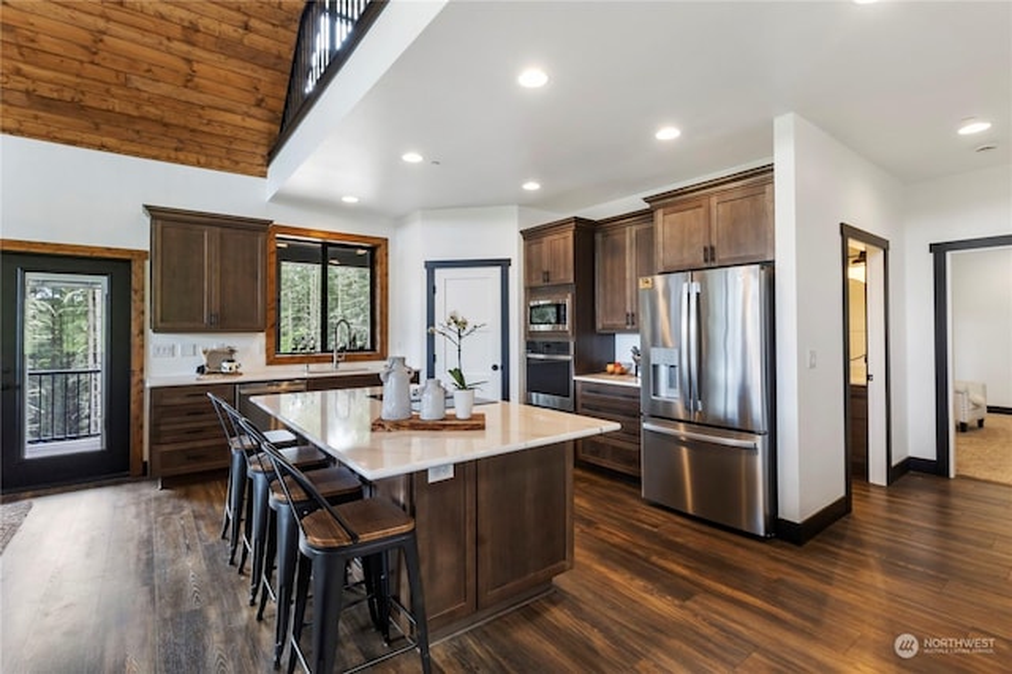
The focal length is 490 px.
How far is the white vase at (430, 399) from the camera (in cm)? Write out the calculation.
Endpoints: (432, 378), (432, 421)
Physical span ~ 20.9 cm
Apparent span = 421 - 378 = 43 px
Distance = focal length * physical span / apparent span = 490 * 20.9 / 43 = 238.2 cm
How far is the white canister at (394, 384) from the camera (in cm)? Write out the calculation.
Endpoints: (396, 356), (396, 420)
Physical span ~ 32.2 cm
Apparent span = 420 - 356 = 64 px
Distance = focal length * physical span / apparent span = 490 * 32.2 / 64 = 246.5 cm
